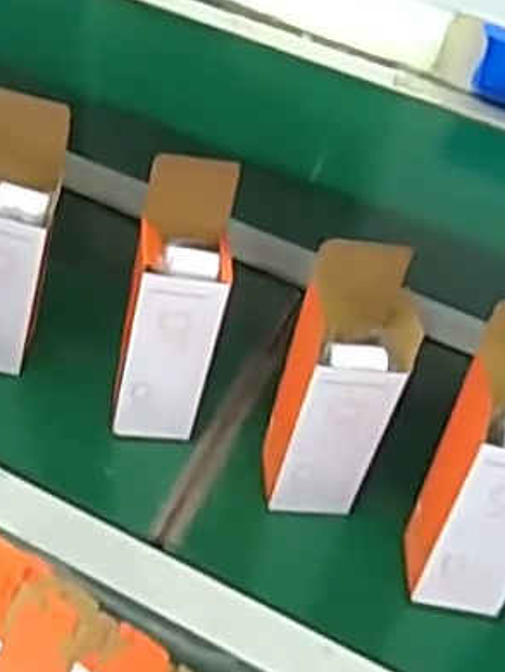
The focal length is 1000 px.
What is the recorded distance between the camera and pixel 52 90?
1.415 metres

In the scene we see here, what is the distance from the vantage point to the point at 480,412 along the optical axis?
0.666m

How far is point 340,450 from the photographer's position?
2.478 ft

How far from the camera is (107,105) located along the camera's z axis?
1.465 m

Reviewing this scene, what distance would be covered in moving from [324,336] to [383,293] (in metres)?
0.055

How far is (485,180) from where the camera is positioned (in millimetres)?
1422

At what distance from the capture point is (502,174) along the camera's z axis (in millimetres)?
1404

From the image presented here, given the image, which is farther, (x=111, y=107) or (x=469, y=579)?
(x=111, y=107)

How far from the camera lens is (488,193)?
1.442 meters

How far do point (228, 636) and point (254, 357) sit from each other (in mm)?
242

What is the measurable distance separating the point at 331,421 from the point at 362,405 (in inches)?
1.05

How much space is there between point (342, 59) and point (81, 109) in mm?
442

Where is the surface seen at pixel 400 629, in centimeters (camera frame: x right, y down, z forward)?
(11.1, 21.9, 83.7)

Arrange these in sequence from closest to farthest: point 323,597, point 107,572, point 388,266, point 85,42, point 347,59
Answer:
point 388,266 → point 107,572 → point 323,597 → point 347,59 → point 85,42

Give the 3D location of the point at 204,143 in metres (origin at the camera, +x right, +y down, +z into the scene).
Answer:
(-0.072, -0.290, 1.496)

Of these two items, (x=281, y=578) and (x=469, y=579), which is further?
(x=281, y=578)

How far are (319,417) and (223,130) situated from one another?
2.751 feet

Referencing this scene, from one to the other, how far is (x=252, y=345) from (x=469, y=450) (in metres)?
0.281

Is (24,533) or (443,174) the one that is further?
(443,174)

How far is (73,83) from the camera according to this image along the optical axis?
141.5 cm

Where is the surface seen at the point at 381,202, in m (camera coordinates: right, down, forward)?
(0.194, -0.202, 1.516)

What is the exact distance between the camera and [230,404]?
873mm

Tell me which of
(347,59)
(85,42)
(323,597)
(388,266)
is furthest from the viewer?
(85,42)
